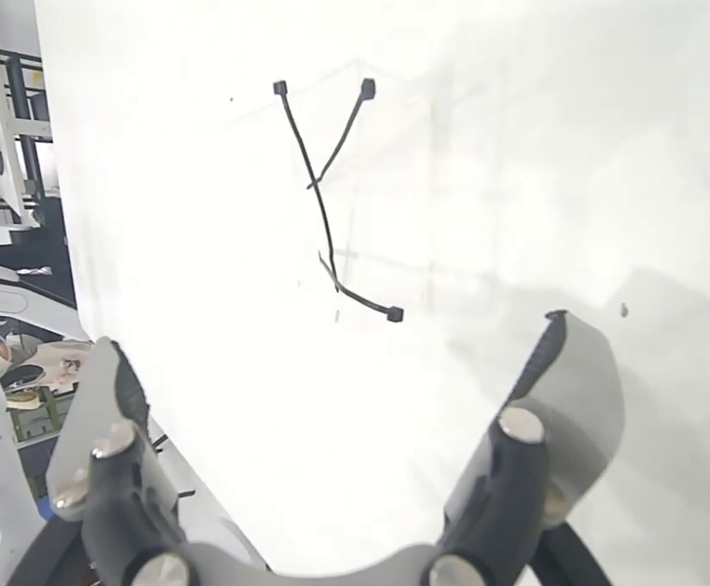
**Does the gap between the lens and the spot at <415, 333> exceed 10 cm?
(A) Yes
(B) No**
A

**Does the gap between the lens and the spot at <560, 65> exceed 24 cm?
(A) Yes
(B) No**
B

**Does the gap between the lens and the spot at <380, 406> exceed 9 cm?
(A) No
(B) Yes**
B

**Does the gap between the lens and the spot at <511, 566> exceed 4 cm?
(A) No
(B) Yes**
B

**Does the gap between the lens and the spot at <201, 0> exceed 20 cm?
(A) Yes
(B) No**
A

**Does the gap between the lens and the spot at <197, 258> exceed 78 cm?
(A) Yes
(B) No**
B

